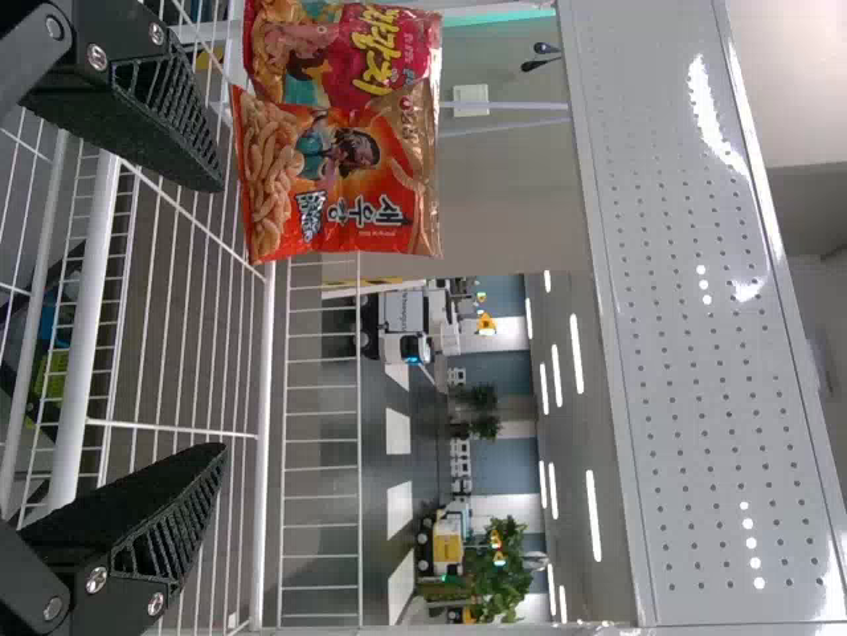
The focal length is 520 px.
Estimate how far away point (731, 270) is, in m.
0.520
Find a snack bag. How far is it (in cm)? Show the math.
Pixel: (336, 179)
Edges: (241, 175), (432, 168)
Size in pixels = √((432 − 241)² + (175 − 168)²) = 191 px
Physical size ≈ 18.5 cm
Distance = focal length × physical size ÷ size in pixels = 520 × 18.5 ÷ 191 = 50.4 cm
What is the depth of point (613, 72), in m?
0.590
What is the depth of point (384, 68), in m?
0.537
